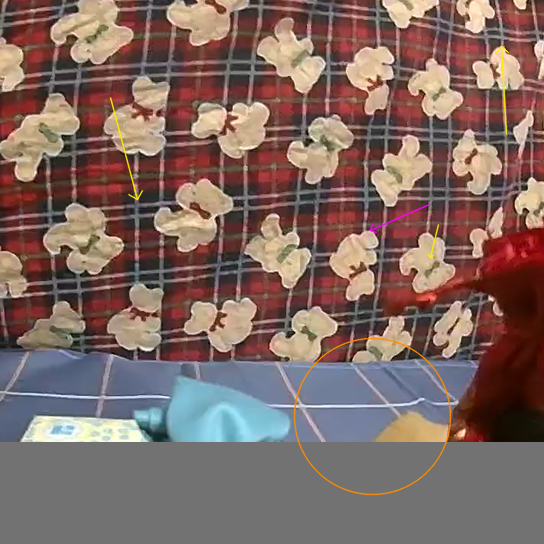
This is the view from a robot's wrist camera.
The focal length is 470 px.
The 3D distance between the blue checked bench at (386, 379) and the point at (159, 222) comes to 28.6 cm.
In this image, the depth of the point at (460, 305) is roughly 55.4 cm.
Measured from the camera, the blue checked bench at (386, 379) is 47.0 cm away.
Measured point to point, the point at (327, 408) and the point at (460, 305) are 25.6 cm apart.
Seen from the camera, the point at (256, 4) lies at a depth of 43.8 cm.
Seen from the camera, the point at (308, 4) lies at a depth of 46.0 cm.
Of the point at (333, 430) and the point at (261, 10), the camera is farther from the point at (261, 10).
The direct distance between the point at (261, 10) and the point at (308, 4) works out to 5.3 cm.
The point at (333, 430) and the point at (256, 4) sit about 40.3 cm from each other.
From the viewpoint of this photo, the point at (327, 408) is 39.6 cm away.
